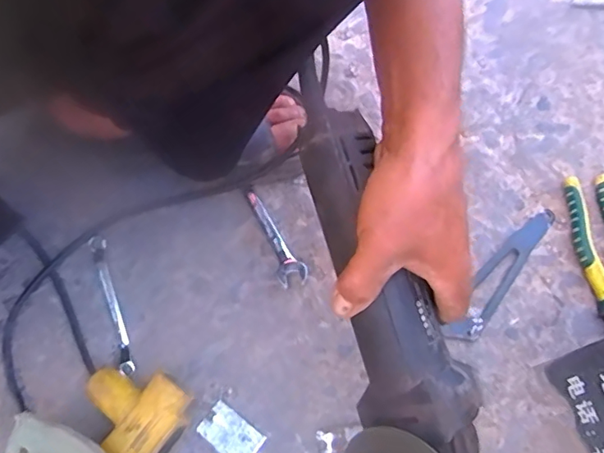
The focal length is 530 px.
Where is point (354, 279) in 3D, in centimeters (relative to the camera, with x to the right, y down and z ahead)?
(3.2, 3.2, 32.3)

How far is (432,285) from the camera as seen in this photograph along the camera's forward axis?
344 millimetres

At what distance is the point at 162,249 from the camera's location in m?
0.516

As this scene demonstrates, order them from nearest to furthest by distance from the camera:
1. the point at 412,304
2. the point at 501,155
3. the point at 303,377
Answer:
the point at 412,304, the point at 303,377, the point at 501,155

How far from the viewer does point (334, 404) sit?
0.481 metres

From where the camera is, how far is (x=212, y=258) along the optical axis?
0.517 metres

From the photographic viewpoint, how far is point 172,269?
0.511 meters

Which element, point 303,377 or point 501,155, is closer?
point 303,377

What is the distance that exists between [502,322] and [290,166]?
254mm

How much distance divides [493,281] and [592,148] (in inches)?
7.46

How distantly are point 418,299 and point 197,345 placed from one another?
0.233 metres

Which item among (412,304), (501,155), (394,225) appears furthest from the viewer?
(501,155)

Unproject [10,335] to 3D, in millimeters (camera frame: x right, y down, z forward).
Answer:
(-273, 102, 496)

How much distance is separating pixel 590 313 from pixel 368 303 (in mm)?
294

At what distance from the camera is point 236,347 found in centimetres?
48.9

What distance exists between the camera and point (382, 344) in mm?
347

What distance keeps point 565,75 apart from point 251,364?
463 millimetres

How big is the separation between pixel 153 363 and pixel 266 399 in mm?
108

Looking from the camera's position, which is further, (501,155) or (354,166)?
(501,155)

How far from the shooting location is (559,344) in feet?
1.638

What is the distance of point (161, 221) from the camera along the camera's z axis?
1.727ft

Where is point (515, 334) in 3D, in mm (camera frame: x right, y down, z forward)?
(201, 102, 498)

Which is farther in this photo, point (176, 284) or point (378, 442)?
point (176, 284)
